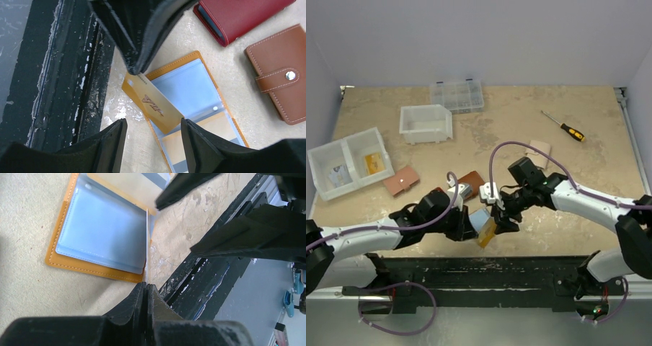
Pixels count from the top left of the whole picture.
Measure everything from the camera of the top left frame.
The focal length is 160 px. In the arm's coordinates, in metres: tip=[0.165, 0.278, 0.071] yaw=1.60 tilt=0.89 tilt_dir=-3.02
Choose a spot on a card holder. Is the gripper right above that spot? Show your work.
Card holder: pixel (180, 60)
Where the gripper would land: (157, 123)
Gap right in the picture ≈ 0.031 m
Gap up in the picture ≈ 0.082 m
Picture right, in the arm's axes = (cos(yaw), sin(yaw)) = (cos(1.60), sin(1.60)) = (-0.029, 1.000)
Picture up, in the arm's axes = (-sin(yaw), cos(yaw)) = (-1.000, -0.029)
Move = gap right * picture right + gap up * picture up = 0.031 * (-0.029, 1.000) + 0.082 * (-1.000, -0.029) = (-0.083, 0.029) m
New position = tip + move = (0.165, 0.278) + (-0.083, 0.029) = (0.082, 0.307) m
Length of the move = sqrt((-0.083)^2 + 0.029^2) = 0.088 m
Lined up (within 0.02 m)? 0.088 >= 0.02, so no
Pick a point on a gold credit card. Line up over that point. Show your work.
Gold credit card: pixel (153, 104)
Where the gripper would land: (157, 123)
Gap right in the picture ≈ -0.002 m
Gap up in the picture ≈ 0.022 m
Picture right, in the arm's axes = (cos(yaw), sin(yaw)) = (cos(1.60), sin(1.60)) = (-0.029, 1.000)
Picture up, in the arm's axes = (-sin(yaw), cos(yaw)) = (-1.000, -0.029)
Move = gap right * picture right + gap up * picture up = -0.002 * (-0.029, 1.000) + 0.022 * (-1.000, -0.029) = (-0.022, -0.003) m
New position = tip + move = (0.165, 0.278) + (-0.022, -0.003) = (0.143, 0.275) m
Length of the move = sqrt((-0.022)^2 + (-0.003)^2) = 0.022 m
Lined up before moving (within 0.02 m)? 0.022 >= 0.02, so no
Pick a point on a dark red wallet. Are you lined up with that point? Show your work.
Dark red wallet: pixel (238, 14)
Where the gripper would land: (157, 123)
Gap right in the picture ≈ 0.103 m
Gap up in the picture ≈ 0.133 m
Picture right, in the arm's axes = (cos(yaw), sin(yaw)) = (cos(1.60), sin(1.60)) = (-0.029, 1.000)
Picture up, in the arm's axes = (-sin(yaw), cos(yaw)) = (-1.000, -0.029)
Move = gap right * picture right + gap up * picture up = 0.103 * (-0.029, 1.000) + 0.133 * (-1.000, -0.029) = (-0.136, 0.099) m
New position = tip + move = (0.165, 0.278) + (-0.136, 0.099) = (0.029, 0.377) m
Length of the move = sqrt((-0.136)^2 + 0.099^2) = 0.168 m
Lined up (within 0.02 m)? 0.168 >= 0.02, so no
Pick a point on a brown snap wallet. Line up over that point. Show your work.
Brown snap wallet: pixel (281, 72)
Where the gripper would land: (157, 123)
Gap right in the picture ≈ 0.146 m
Gap up in the picture ≈ 0.058 m
Picture right, in the arm's axes = (cos(yaw), sin(yaw)) = (cos(1.60), sin(1.60)) = (-0.029, 1.000)
Picture up, in the arm's axes = (-sin(yaw), cos(yaw)) = (-1.000, -0.029)
Move = gap right * picture right + gap up * picture up = 0.146 * (-0.029, 1.000) + 0.058 * (-1.000, -0.029) = (-0.062, 0.144) m
New position = tip + move = (0.165, 0.278) + (-0.062, 0.144) = (0.103, 0.422) m
Length of the move = sqrt((-0.062)^2 + 0.144^2) = 0.157 m
Lined up before moving (within 0.02 m)? 0.157 >= 0.02, so no
